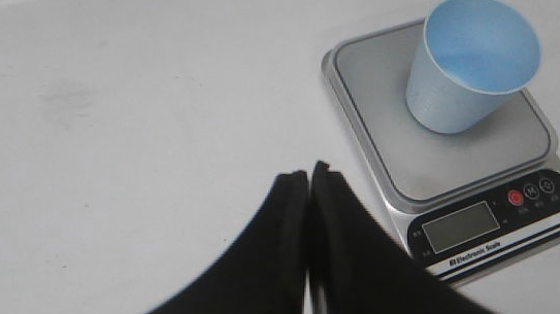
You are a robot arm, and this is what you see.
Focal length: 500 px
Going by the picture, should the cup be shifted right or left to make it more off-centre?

right

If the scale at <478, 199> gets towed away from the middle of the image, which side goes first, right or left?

right

